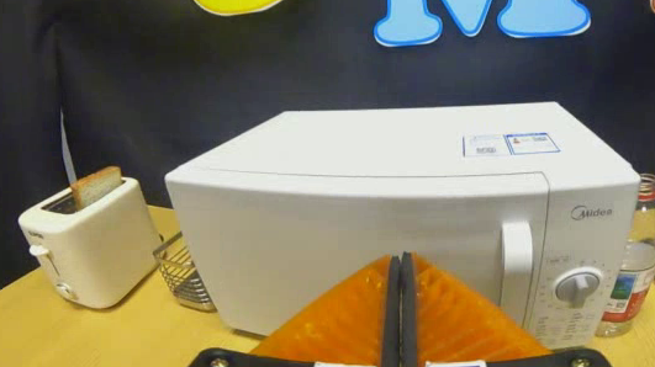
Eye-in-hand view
Q: Based on this photo, what's the distance between the surface at <307, 21> and the surface at <442, 202>? Roughly is fine.
A: ~526 mm
Q: Based on this photo, what's the distance between the surface at <445, 200> and the surface at <169, 179>? Roughly is fine.
A: ~245 mm
Q: Based on this photo, what's the distance between the surface at <622, 149> and the surface at <474, 213>? Roughly is fine.
A: ~471 mm
Q: The surface at <474, 213> and the surface at <622, 149>: which one is nearer to the camera?
A: the surface at <474, 213>
